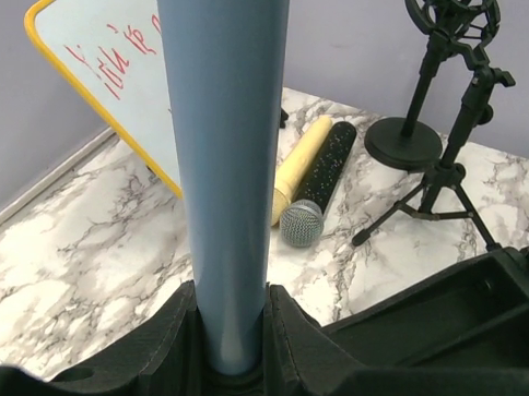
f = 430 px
In this shot, the vertical image direction of the whiteboard seen at (95, 27) with respect to the cream microphone seen at (292, 169) is up.
Direction to move the gripper sideways, toward the whiteboard seen at (95, 27): left.
Carrying the whiteboard seen at (95, 27) to the cream microphone seen at (292, 169) means a horizontal move to the right in the frame.
